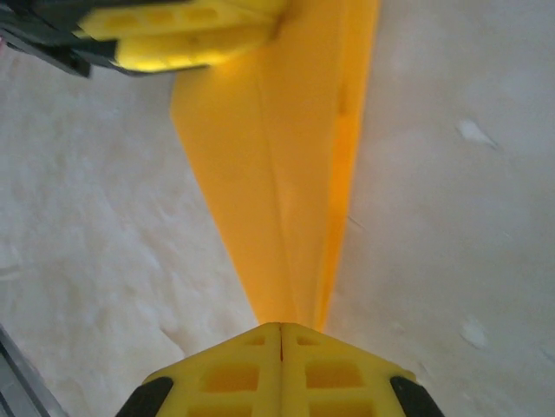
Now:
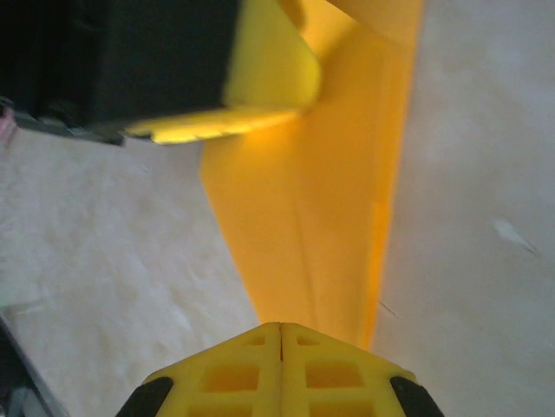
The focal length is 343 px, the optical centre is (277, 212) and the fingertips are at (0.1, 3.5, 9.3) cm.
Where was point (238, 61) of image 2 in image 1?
out of view
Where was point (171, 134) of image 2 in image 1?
[140, 55]
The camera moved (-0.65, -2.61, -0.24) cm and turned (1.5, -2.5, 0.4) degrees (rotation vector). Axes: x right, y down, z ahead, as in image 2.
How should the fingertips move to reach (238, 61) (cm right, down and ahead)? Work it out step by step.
Same point in image 1: out of view, so can't triangulate
Depth by eye: about 8.9 cm
Right of the camera = (x - centre x) * depth / focal length = (238 - 277) * 8.9 / 343 = -1.0 cm
Down from the camera = (y - centre y) * depth / focal length = (61 - 212) * 8.9 / 343 = -3.9 cm
From the fingertips = (right, down, depth) - fingertips = (-1.0, -3.9, 8.9) - (0.1, 3.5, 9.3) = (-1.1, -7.4, -0.4) cm
Is that point where the fingertips would close? no
